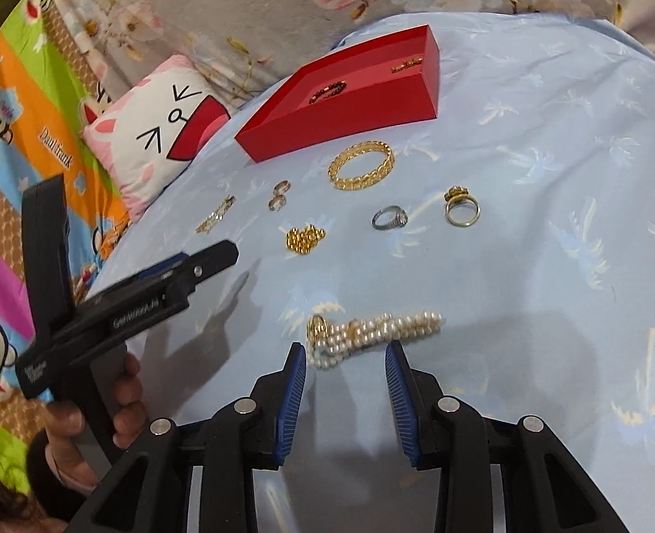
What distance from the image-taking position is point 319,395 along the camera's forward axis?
5.05 inches

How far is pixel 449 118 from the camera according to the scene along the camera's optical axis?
222 millimetres

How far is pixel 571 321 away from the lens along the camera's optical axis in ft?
0.287

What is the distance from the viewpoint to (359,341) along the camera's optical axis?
0.428 ft

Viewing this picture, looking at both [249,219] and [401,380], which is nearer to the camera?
[401,380]

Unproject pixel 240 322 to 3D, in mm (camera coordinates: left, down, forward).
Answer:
(60, 37, 187)

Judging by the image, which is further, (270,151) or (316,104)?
(270,151)

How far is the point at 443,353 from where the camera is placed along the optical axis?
0.368 feet

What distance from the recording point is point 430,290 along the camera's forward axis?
0.134m

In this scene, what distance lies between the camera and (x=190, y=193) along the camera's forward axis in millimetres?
448

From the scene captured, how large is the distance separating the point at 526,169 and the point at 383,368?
152 mm

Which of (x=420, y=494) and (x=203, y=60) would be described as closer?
(x=420, y=494)

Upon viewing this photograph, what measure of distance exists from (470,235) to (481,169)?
60 millimetres

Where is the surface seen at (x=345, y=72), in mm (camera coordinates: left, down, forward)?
(-26, -342, 423)

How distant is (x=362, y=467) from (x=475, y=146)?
216 mm

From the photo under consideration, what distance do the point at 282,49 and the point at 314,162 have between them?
469mm

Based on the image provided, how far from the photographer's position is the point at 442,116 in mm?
228

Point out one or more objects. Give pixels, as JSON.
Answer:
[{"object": "pearl bracelet", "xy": [372, 333]}]
